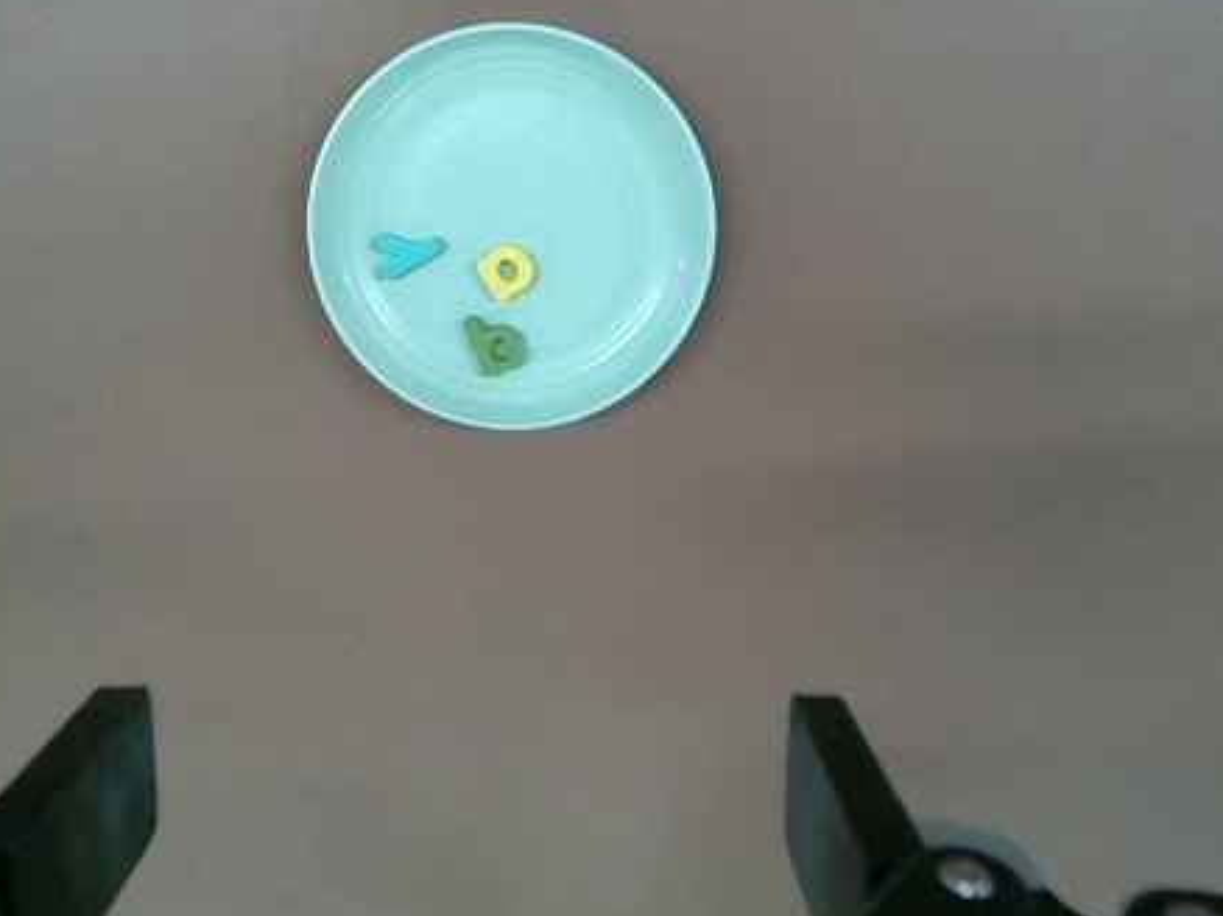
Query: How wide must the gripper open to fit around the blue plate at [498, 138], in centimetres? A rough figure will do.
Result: Around 20 cm
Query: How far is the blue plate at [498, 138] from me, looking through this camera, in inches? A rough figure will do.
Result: Around 21 in
